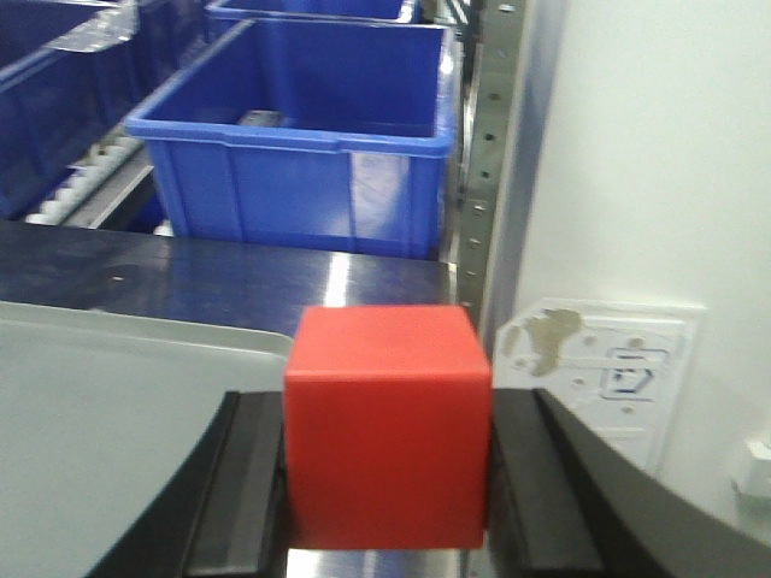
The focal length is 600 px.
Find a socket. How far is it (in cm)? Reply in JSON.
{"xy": [602, 363], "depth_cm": 95.0}
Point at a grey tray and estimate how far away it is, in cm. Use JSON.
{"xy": [98, 422], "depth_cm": 42.9}
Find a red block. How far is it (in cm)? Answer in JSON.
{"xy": [388, 422], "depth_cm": 9.4}
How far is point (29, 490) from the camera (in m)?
0.38
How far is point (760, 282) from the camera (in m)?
0.88
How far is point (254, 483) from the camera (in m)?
0.09
